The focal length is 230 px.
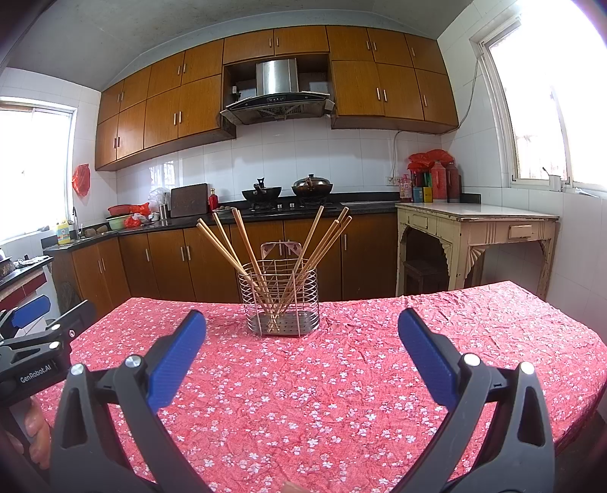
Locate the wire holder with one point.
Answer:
[280,300]

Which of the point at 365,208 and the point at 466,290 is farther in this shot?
the point at 365,208

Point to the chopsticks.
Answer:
(247, 242)

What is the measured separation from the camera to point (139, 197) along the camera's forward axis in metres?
2.048

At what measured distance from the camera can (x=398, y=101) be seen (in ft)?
4.760

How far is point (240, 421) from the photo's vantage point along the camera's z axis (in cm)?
22.2

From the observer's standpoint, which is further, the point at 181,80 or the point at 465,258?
the point at 181,80

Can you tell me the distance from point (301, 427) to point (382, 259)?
1.439m

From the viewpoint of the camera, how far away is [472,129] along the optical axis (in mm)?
1302

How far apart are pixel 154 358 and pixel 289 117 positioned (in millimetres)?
2083

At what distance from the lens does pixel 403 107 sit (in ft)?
4.798

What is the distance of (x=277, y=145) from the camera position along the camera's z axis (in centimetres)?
191.1

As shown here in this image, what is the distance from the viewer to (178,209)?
1.973 metres

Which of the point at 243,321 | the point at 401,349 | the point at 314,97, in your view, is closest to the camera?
the point at 401,349

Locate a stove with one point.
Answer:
(288, 205)

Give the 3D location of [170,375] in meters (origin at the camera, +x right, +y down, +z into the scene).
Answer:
(-0.051, 0.049, 0.069)

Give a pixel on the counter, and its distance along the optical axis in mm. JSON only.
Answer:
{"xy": [342, 398], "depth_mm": 259}

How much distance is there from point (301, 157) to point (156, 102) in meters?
1.468

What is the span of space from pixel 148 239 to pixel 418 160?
2331mm

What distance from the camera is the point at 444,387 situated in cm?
6.1

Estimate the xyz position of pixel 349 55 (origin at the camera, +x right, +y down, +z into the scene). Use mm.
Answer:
(373, -1542, 1369)
